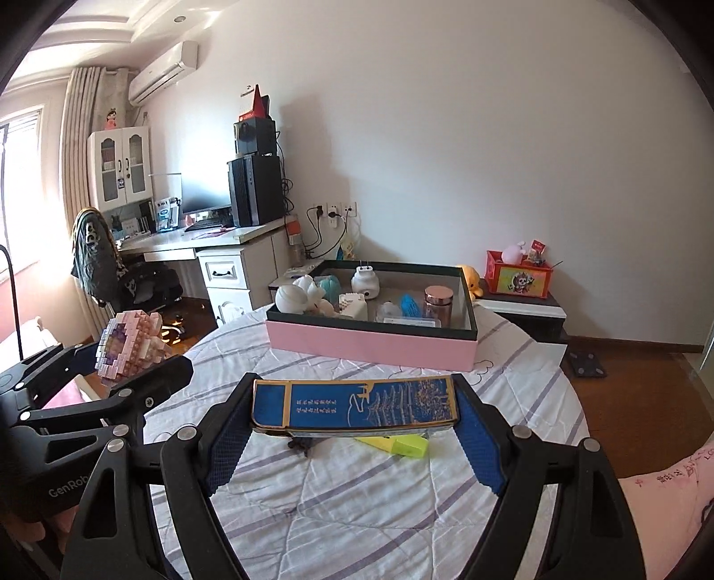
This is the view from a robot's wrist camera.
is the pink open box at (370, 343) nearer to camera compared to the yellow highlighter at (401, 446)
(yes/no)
No
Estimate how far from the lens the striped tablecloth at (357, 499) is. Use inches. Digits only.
7.4
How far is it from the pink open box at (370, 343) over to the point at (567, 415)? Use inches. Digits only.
10.5
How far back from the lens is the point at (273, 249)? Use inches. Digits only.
55.1
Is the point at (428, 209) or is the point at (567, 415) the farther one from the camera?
point at (428, 209)
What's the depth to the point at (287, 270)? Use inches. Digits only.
60.1
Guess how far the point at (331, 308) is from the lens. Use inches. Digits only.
16.9
